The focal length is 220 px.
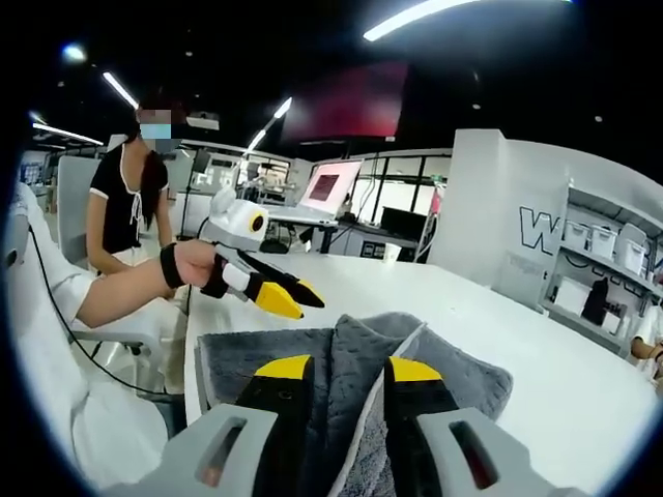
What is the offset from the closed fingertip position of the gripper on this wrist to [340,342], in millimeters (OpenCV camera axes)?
(-15, 45, 123)

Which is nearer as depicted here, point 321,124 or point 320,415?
point 320,415

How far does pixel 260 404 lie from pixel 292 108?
3.608 feet

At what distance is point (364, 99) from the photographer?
600 mm

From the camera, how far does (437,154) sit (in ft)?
11.167

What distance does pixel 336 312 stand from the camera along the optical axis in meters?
0.392

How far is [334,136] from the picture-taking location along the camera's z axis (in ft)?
2.273

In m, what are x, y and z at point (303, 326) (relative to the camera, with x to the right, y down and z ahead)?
(-0.061, 0.102, 0.316)

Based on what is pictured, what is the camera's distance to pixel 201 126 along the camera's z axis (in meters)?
3.774

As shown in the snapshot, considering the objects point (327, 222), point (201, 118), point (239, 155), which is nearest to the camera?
point (327, 222)

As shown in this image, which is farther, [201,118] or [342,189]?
[201,118]

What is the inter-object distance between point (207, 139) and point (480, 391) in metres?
6.938

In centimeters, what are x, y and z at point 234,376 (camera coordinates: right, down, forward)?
(-10.1, 11.0, 16.5)

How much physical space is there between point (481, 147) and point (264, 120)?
4226 millimetres

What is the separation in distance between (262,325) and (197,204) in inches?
146.06

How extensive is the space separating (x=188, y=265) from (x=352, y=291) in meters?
0.365

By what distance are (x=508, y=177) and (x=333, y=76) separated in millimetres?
2588

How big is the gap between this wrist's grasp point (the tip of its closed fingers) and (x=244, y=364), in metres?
0.136

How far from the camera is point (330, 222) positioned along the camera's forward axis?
2.314ft

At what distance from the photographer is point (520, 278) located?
6.035ft

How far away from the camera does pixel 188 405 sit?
0.407 ft

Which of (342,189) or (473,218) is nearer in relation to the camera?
(342,189)

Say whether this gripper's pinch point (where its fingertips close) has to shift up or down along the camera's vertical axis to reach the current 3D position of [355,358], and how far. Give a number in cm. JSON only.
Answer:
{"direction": "down", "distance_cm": 5.5}

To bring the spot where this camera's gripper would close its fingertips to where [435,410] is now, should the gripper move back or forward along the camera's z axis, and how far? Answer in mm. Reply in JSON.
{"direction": "back", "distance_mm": 70}

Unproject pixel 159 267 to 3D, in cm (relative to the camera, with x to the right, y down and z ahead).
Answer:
(-25.0, 1.2, 21.9)

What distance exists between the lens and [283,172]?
5452 mm

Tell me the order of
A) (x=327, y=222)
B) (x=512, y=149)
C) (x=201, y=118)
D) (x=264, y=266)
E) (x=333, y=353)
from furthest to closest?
(x=201, y=118) → (x=512, y=149) → (x=327, y=222) → (x=264, y=266) → (x=333, y=353)
